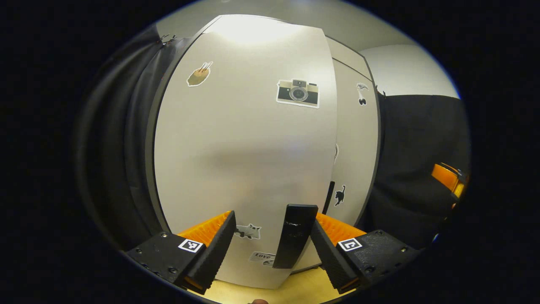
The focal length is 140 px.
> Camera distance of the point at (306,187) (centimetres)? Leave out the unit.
15.4
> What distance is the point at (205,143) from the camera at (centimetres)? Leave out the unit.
15.1
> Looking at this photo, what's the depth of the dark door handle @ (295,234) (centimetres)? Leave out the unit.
12.2
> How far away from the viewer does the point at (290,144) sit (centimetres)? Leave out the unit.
15.2
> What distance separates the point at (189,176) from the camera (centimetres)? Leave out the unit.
15.3
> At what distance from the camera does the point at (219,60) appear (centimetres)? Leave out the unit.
14.6
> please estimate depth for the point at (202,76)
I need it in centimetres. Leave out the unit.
14.6
